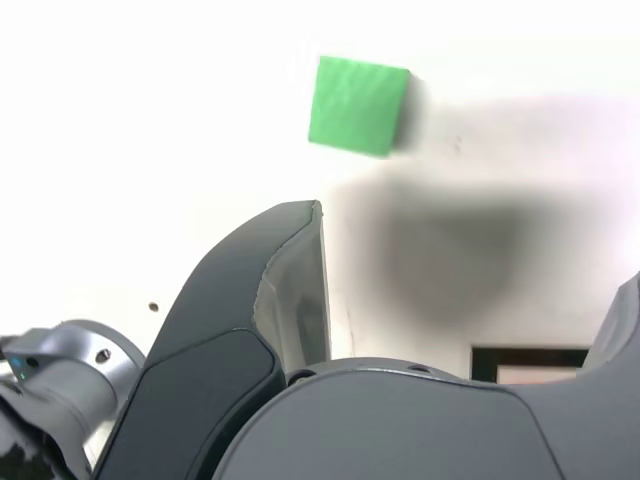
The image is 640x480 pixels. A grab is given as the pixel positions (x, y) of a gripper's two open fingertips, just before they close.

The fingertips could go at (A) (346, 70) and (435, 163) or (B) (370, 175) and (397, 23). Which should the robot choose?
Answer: B

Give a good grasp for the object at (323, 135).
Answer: [[303, 91], [421, 113]]

